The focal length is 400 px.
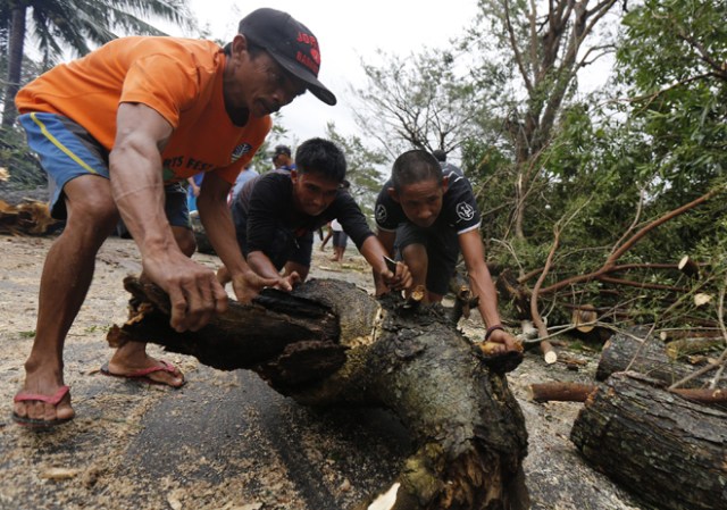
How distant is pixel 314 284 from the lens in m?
1.83

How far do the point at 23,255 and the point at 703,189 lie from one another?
722 cm

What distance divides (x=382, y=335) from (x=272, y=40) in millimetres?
1245

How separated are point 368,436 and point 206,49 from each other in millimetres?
1657

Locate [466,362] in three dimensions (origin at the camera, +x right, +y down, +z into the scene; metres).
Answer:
(0.35, 0.37, 1.38)

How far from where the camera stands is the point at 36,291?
132 inches

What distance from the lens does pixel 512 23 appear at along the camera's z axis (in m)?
10.5

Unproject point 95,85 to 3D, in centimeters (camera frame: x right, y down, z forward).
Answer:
(-102, -64, 152)

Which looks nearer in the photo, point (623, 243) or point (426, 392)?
point (426, 392)

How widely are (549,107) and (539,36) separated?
3.78 metres

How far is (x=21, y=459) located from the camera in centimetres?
122

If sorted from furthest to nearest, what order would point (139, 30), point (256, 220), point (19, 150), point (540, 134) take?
point (139, 30)
point (19, 150)
point (540, 134)
point (256, 220)

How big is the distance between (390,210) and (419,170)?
56 cm

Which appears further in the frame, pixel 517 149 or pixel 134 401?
pixel 517 149

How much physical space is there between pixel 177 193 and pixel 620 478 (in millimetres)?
2330

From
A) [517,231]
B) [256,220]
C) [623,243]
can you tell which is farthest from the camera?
[517,231]

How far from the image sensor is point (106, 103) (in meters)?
1.50

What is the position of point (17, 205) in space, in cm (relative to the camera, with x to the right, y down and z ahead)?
(-527, -76, 609)

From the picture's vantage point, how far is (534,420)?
1.98 meters

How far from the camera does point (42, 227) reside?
20.2 ft

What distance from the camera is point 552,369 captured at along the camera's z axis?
9.50ft

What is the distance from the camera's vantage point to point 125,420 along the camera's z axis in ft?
4.94

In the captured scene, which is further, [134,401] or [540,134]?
[540,134]
